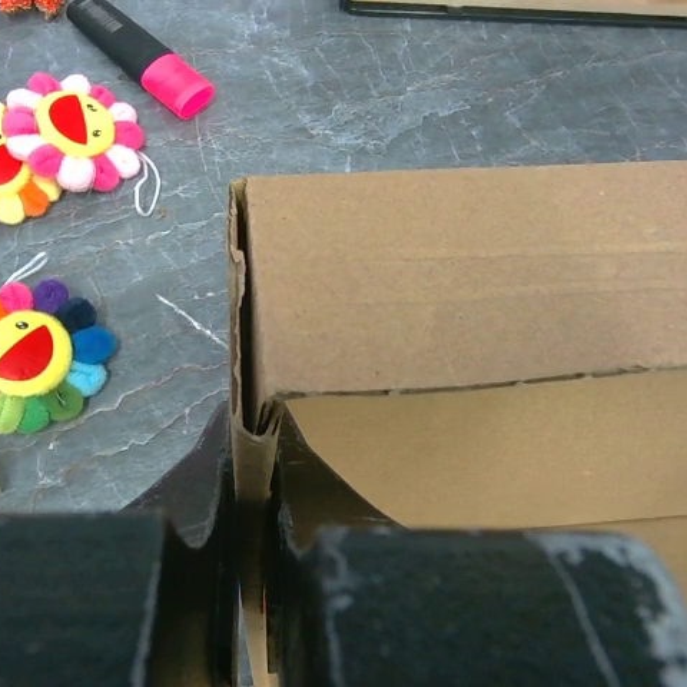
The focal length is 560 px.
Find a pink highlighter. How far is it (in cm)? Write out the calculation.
Location: (149, 63)
Opposite edges: (124, 71), (152, 36)
Apparent size = √((152 - 124)² + (71 - 36)²) = 45 px
Physical size ≈ 2.5 cm
Distance = focal length × physical size / apparent size = 560 × 2.5 / 45 = 31.1 cm
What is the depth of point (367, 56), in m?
0.336
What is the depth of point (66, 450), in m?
0.255
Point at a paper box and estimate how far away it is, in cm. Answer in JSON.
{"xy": [484, 339], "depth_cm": 8.8}
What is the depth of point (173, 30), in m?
0.337
